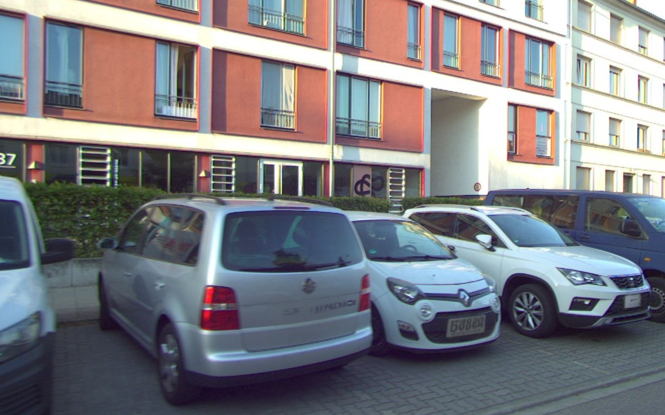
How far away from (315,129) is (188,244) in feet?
50.7

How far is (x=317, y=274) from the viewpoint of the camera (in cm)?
387

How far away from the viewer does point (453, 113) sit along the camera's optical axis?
24.6 metres

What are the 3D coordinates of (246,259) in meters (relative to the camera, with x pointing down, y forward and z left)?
(0.37, 3.55, 0.62)

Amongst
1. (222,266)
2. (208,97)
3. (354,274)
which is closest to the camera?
(222,266)

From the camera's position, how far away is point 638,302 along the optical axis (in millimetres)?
5854

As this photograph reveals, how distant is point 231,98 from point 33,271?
14.0 meters

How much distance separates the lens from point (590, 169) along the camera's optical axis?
2746 centimetres

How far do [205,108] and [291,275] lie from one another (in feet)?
45.8

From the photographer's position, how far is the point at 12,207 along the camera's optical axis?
409 centimetres

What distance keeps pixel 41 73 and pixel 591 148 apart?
88.1ft

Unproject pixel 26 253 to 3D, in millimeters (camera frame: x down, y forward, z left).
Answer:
(343, 3794, 2350)

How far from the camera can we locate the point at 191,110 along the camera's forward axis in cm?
1650

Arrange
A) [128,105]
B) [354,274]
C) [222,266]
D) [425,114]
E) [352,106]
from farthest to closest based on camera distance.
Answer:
[425,114] → [352,106] → [128,105] → [354,274] → [222,266]

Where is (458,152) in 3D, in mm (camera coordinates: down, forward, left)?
(-2708, 24297, -6388)

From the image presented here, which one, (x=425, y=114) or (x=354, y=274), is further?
(x=425, y=114)

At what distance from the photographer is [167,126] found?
16017mm

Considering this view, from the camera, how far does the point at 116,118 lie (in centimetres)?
1526

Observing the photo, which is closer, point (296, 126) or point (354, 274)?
point (354, 274)

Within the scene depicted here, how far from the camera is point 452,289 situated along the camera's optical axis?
503cm

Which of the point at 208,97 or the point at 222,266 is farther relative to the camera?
the point at 208,97

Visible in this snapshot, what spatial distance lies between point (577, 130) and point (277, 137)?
1888 centimetres

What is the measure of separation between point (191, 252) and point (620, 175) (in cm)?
3328
